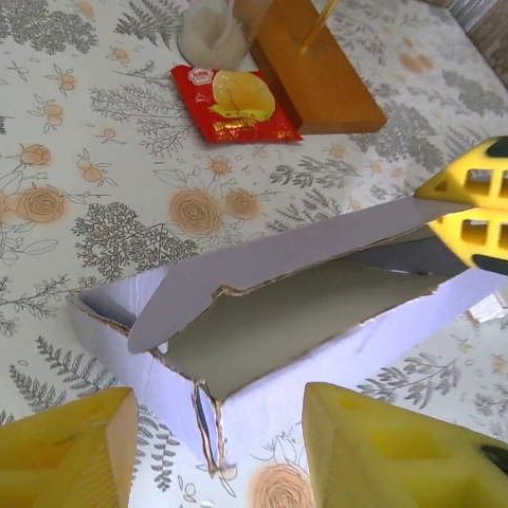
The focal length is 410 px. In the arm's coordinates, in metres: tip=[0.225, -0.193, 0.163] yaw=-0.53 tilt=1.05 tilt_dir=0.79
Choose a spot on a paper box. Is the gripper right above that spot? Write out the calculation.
Paper box: pixel (220, 394)
Going straight down, the gripper lands at: (108, 461)
Error right in the picture ≈ 0.011 m
Error up in the picture ≈ 0.009 m
Picture right, in the arm's axes = (cos(yaw), sin(yaw)) = (cos(-0.53), sin(-0.53)) = (0.863, -0.506)
Picture up, in the arm's axes = (-sin(yaw), cos(yaw)) = (0.506, 0.863)
Move = error right × picture right + error up × picture up = 0.011 × (0.863, -0.506) + 0.009 × (0.506, 0.863) = (0.014, 0.002) m
Goal = tip + move = (0.225, -0.193) + (0.014, 0.002) = (0.239, -0.191) m
Distance to move = √(0.014² + 0.002²) = 0.014 m
Lined up (within 0.02 m)? 0.014 < 0.02, so yes
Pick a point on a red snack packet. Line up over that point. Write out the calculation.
Red snack packet: pixel (234, 108)
Going straight down, the gripper lands at: (108, 461)
Error right in the picture ≈ 0.070 m
Error up in the picture ≈ 0.273 m
Picture right, in the arm's axes = (cos(yaw), sin(yaw)) = (cos(-0.53), sin(-0.53)) = (0.863, -0.506)
Picture up, in the arm's axes = (-sin(yaw), cos(yaw)) = (0.506, 0.863)
Move = error right × picture right + error up × picture up = 0.070 × (0.863, -0.506) + 0.273 × (0.506, 0.863) = (0.199, 0.200) m
Goal = tip + move = (0.225, -0.193) + (0.199, 0.200) = (0.424, 0.007) m
Distance to move = √(0.199² + 0.200²) = 0.282 m
Lined up before the move (within 0.02 m)? 0.282 ≥ 0.02, so no
